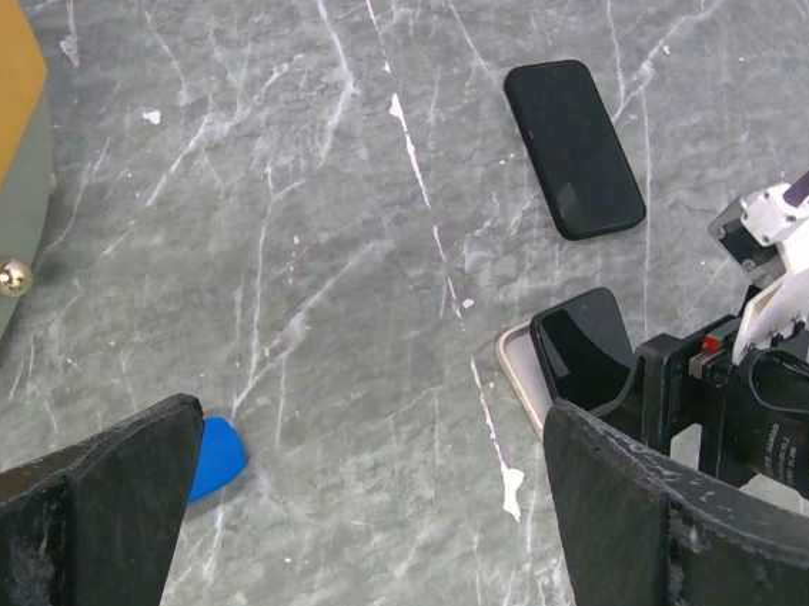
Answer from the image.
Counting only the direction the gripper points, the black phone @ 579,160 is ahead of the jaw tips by 33.1 cm.
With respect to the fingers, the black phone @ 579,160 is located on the right.
